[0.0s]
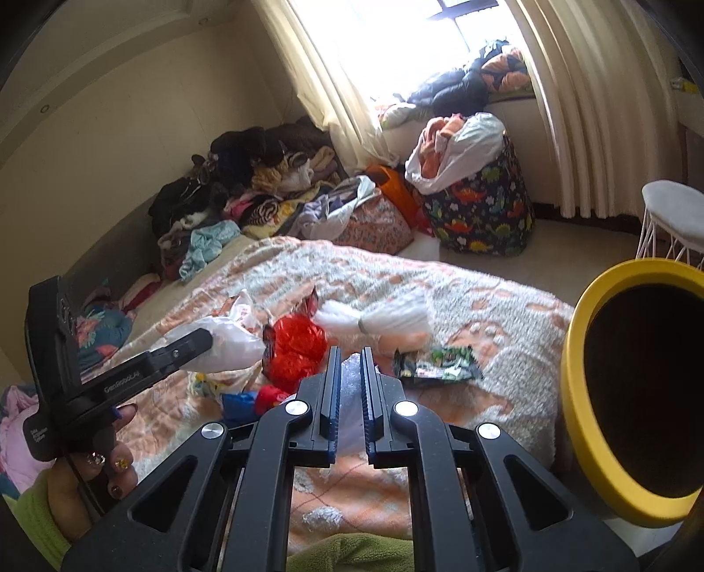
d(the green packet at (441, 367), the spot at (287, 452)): 0.187 m
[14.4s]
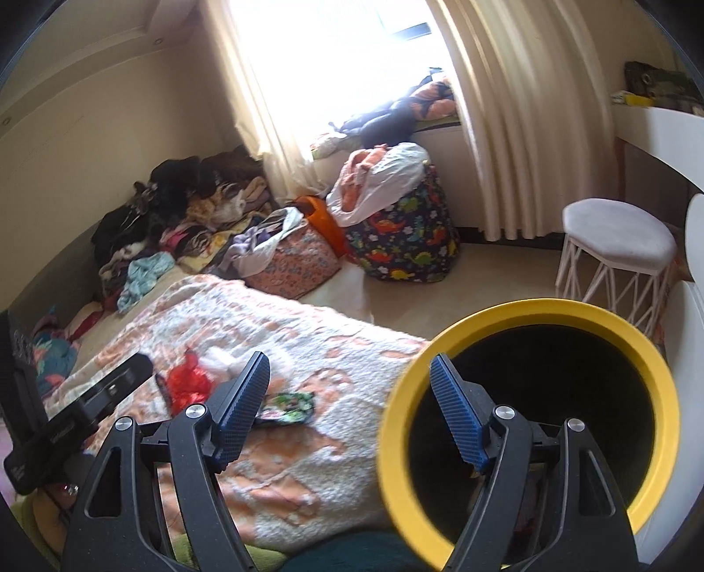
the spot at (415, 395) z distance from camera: 0.214 m
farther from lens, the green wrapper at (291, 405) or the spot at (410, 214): the spot at (410, 214)
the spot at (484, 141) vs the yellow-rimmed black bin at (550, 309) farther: the spot at (484, 141)
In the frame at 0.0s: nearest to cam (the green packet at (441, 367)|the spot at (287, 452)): the spot at (287, 452)
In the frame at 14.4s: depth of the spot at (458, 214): 1.253 m
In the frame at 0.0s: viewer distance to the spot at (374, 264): 0.430 m
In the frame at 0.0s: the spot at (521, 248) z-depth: 1.019 m
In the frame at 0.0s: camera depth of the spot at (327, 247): 0.570 m
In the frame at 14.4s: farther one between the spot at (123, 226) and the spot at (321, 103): the spot at (321, 103)
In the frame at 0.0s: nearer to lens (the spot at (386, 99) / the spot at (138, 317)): the spot at (138, 317)
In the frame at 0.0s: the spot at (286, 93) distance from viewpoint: 1.924 m
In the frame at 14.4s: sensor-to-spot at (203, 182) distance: 1.425 m
